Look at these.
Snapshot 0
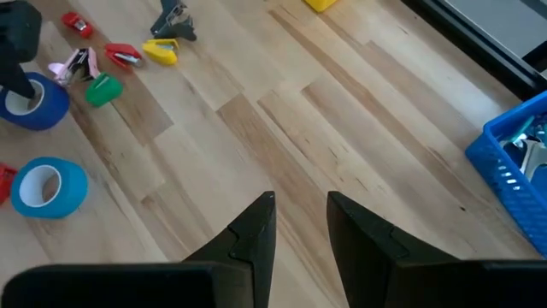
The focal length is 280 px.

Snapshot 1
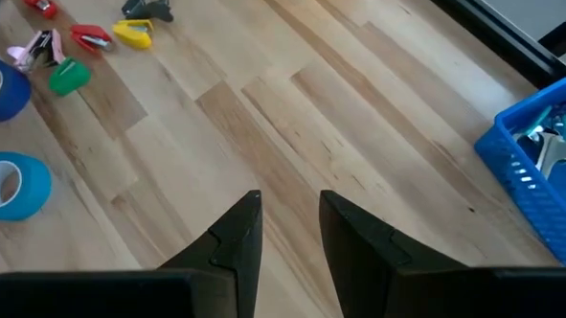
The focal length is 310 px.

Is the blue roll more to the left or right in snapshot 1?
left
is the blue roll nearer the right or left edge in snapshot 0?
left
